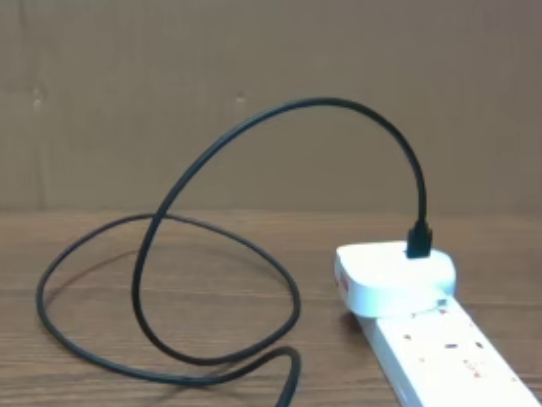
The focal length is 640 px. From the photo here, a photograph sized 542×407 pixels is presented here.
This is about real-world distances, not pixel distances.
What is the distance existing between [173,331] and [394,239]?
23.4 centimetres

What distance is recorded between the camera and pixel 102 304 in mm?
461

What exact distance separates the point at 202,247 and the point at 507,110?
0.970 feet

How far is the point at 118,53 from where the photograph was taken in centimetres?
56.2

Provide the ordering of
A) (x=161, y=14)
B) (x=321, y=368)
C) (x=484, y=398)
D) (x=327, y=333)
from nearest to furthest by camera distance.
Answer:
(x=484, y=398), (x=321, y=368), (x=327, y=333), (x=161, y=14)

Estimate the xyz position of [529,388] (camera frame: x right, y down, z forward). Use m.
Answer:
(0.150, 0.110, 0.403)

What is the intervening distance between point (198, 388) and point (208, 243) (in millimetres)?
193

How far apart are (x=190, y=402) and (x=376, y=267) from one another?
0.148 meters

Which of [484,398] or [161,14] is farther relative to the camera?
[161,14]

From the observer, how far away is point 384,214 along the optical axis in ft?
2.069

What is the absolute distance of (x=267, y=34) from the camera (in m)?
0.567

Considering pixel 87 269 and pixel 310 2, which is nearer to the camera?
pixel 87 269

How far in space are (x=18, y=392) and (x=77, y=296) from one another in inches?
4.48

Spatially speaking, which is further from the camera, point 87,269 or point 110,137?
point 110,137

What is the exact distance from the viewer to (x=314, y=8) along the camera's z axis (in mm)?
562

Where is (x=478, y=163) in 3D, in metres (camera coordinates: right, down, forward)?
(0.185, -0.036, 0.628)

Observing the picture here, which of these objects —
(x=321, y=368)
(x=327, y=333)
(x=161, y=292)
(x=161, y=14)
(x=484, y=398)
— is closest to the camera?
(x=484, y=398)

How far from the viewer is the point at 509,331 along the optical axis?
45.8 centimetres

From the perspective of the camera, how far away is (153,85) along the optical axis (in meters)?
0.575

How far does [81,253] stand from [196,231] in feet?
0.352

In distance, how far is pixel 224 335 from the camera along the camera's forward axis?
433 millimetres

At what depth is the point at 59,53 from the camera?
557 millimetres

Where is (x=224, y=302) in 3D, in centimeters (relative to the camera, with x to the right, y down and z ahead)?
(-3.6, 7.3, 47.0)
